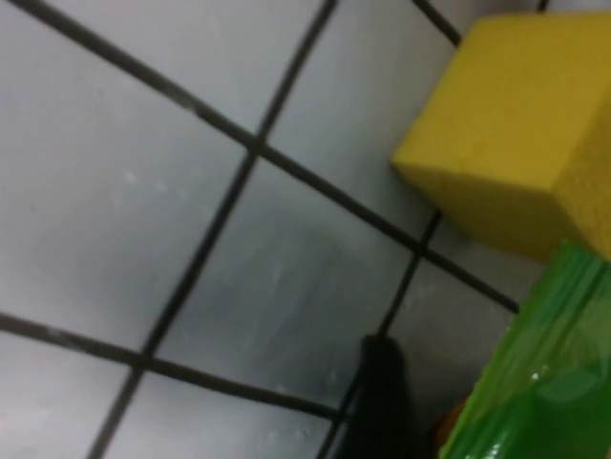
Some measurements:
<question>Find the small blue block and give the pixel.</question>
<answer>I can't find the small blue block in this picture.</answer>
<question>i need the depth for the surface at (232, 19)</question>
<answer>That's 9.5 centimeters.</answer>
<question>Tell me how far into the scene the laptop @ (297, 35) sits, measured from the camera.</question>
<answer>No laptop in view, so I can't say.</answer>
<question>Locate a yellow block and estimate the distance from the camera (cm).</question>
<answer>(516, 134), 10.0 centimeters</answer>
<question>Work out how far the surface at (255, 132) is from the surface at (479, 82).</question>
<answer>Best guess: 4.5 centimeters.</answer>
